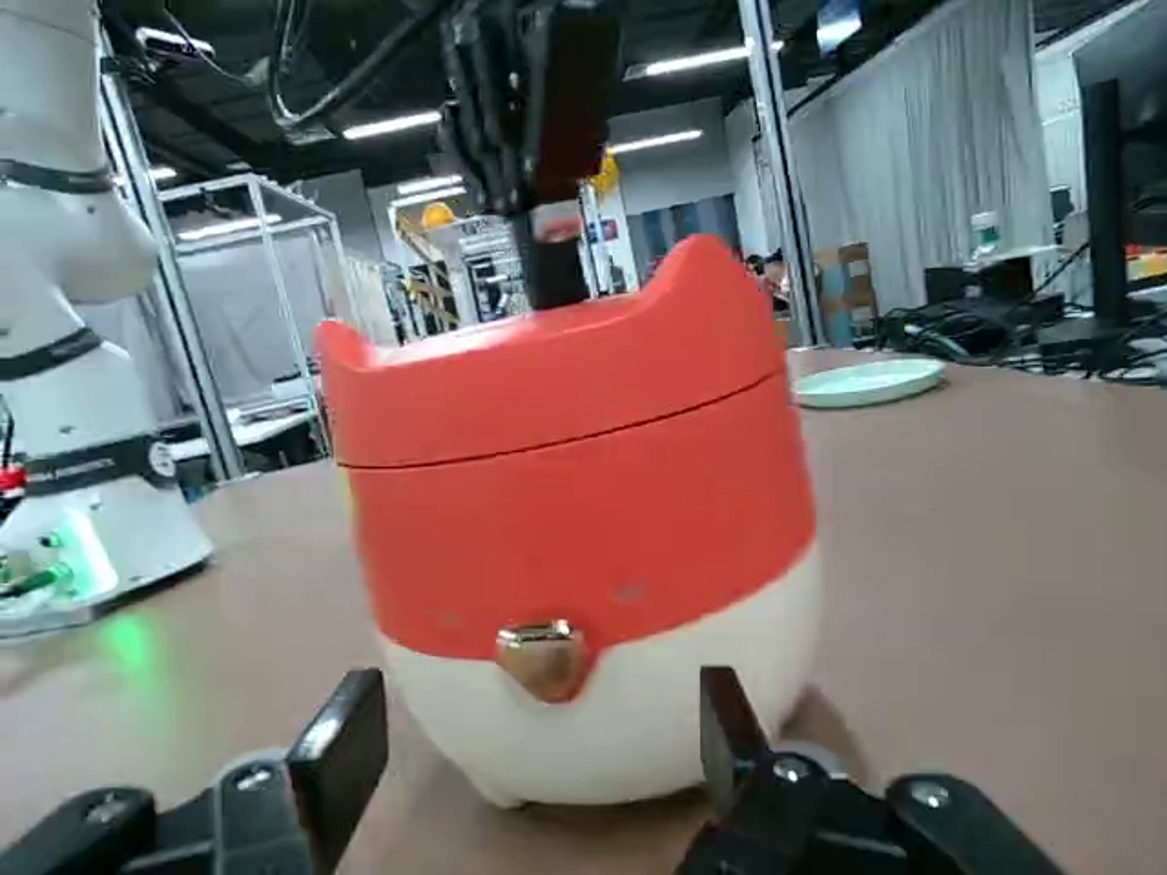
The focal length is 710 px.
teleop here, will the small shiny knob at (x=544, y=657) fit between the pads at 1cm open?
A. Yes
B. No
B.
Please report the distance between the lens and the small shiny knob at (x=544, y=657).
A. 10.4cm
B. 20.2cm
B.
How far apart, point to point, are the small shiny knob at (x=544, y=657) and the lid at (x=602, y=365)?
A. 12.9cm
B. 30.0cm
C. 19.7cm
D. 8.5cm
D.
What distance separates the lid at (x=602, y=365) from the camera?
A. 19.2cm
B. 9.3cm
A.
